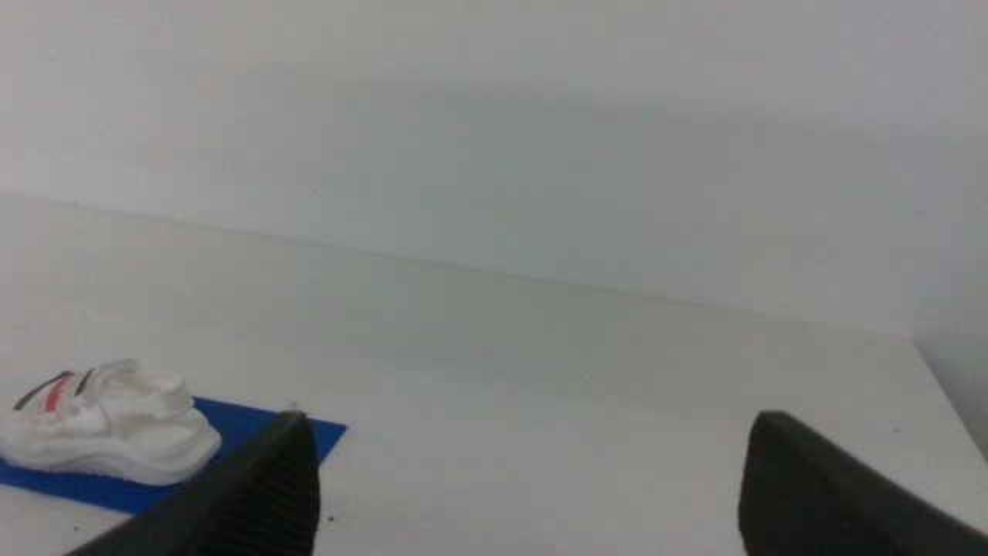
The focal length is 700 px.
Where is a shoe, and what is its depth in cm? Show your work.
Pixel: (105, 423)
Edges: (104, 475), (120, 360)
Span in the image = √((120 − 104)² + (475 − 360)²) = 116 px
True span ≈ 6.2 cm
Distance = focal length × true span / span in the image = 700 × 6.2 / 116 = 37.4 cm
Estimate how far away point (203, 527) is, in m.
0.08
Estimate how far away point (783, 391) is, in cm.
51.4
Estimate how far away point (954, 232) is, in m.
0.57
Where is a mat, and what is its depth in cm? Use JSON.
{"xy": [235, 420], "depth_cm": 43.0}
